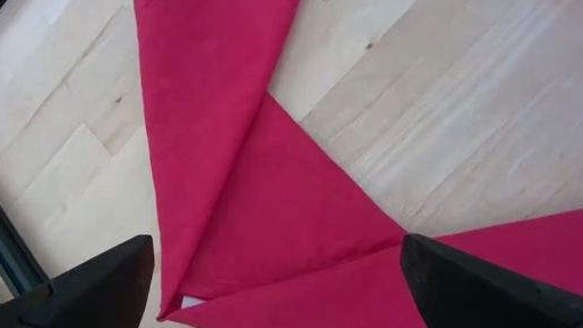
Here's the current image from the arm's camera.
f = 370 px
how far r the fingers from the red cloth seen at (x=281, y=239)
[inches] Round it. 6
